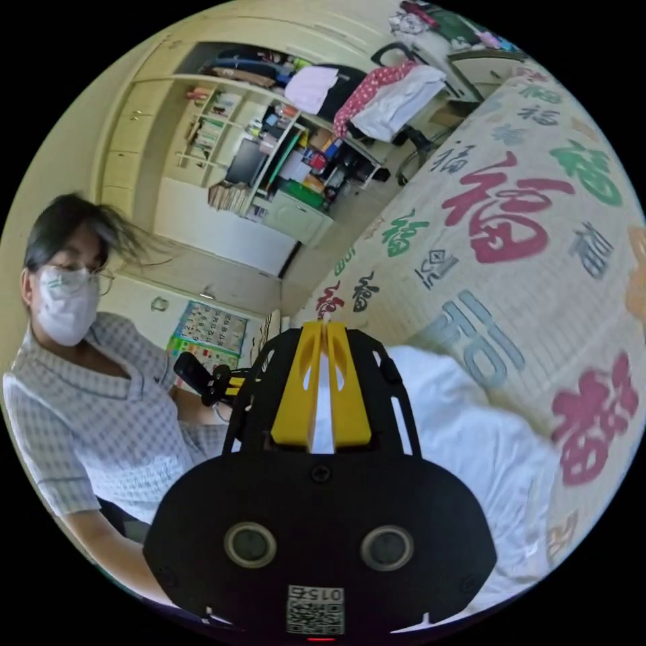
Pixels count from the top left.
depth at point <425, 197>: 0.30 metres.
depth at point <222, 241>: 2.12 metres.
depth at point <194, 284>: 1.82 metres.
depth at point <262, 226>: 2.09 metres.
